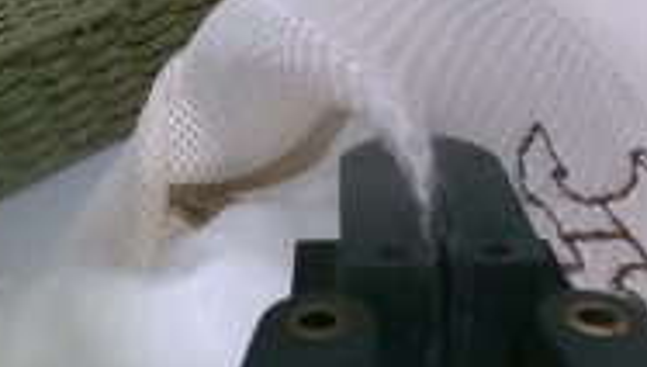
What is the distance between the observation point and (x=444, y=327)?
0.084 meters

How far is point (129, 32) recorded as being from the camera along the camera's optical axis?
32.8cm

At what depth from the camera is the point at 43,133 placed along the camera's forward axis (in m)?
0.333

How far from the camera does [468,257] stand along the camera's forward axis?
0.078 meters

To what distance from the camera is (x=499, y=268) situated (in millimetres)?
77

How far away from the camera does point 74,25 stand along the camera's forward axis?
31.1cm

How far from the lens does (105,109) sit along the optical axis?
34.5 centimetres

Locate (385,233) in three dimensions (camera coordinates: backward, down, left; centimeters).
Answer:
(-8.5, 0.6, -0.7)

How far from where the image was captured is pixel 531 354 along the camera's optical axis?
0.073m

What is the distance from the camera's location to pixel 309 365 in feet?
0.216
